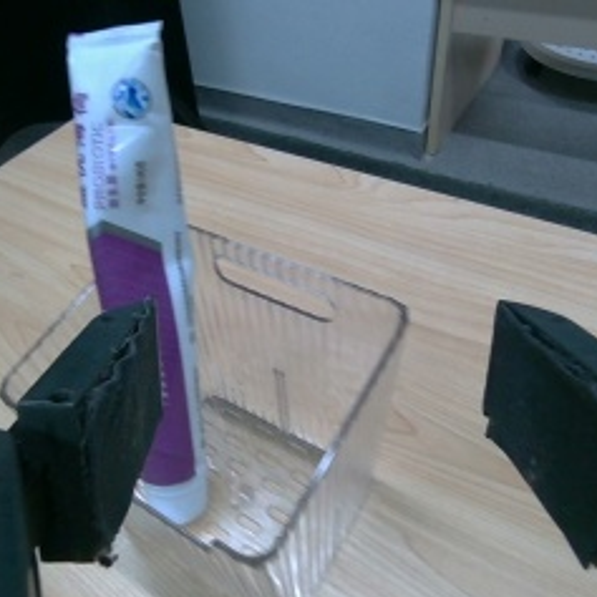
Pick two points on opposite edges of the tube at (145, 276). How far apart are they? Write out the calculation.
Actual span ~ 3.6 cm
Edges: (94, 283), (192, 270)
Span in the image = sqrt((192 - 94)**2 + (283 - 270)**2) = 99 px
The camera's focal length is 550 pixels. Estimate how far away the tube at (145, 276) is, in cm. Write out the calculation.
Depth = focal length * actual span / span in the image = 550 * 3.6 / 99 = 20.0 cm
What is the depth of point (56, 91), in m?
1.619
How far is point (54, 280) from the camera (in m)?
0.372
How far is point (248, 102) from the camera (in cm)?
163.5
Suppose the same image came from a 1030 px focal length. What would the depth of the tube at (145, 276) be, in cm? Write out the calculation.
Depth = focal length * actual span / span in the image = 1030 * 3.6 / 99 = 37.5 cm
